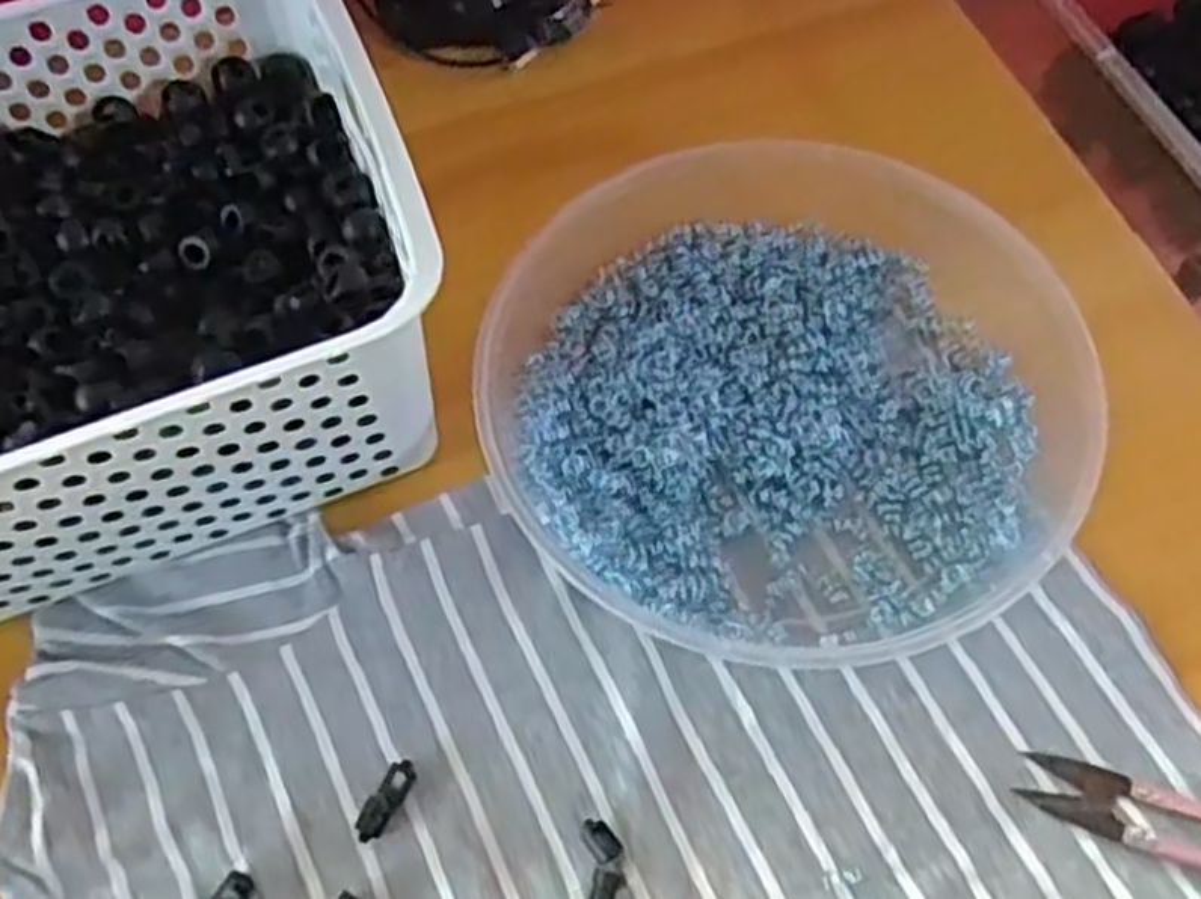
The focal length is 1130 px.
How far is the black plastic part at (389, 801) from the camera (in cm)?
38.4
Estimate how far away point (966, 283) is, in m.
0.417
